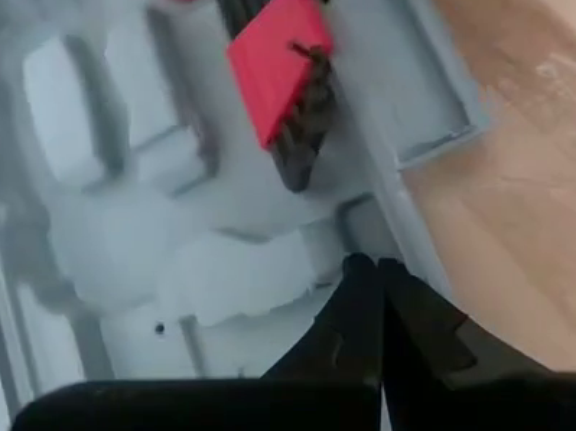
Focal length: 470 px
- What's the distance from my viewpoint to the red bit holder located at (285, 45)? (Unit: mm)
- 109 mm
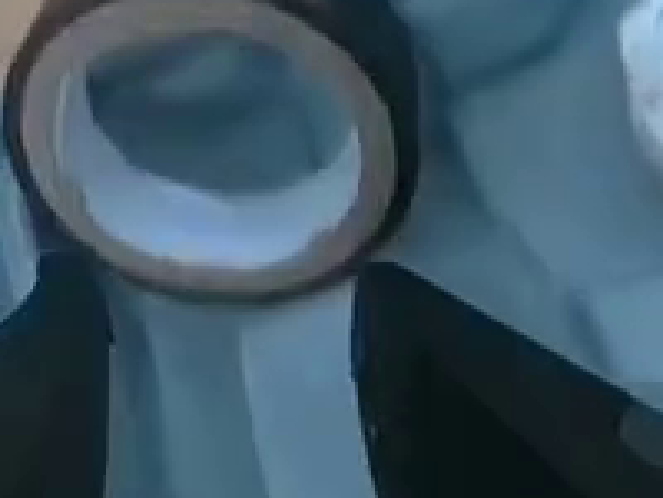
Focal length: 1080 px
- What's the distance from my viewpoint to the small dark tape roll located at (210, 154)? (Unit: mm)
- 123 mm
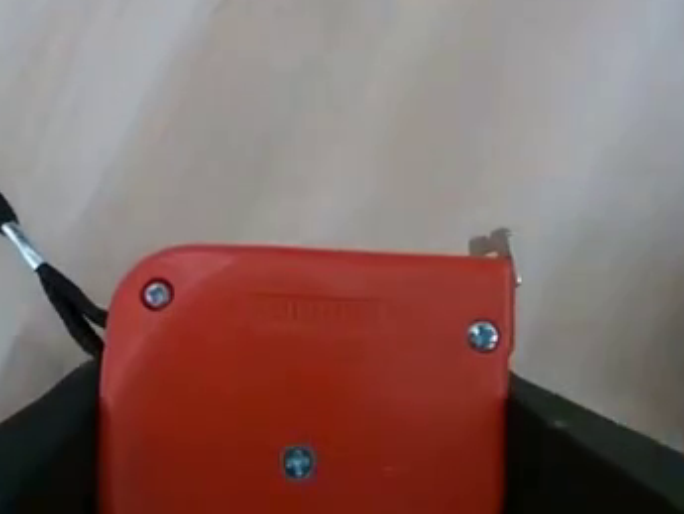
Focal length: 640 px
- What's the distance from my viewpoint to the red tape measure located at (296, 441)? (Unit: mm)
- 84 mm
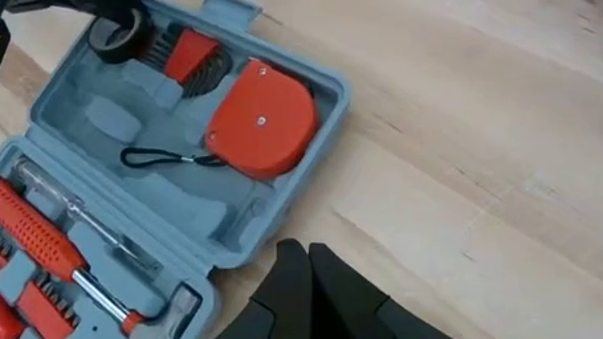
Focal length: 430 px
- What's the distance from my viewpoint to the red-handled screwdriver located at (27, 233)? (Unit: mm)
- 261 mm
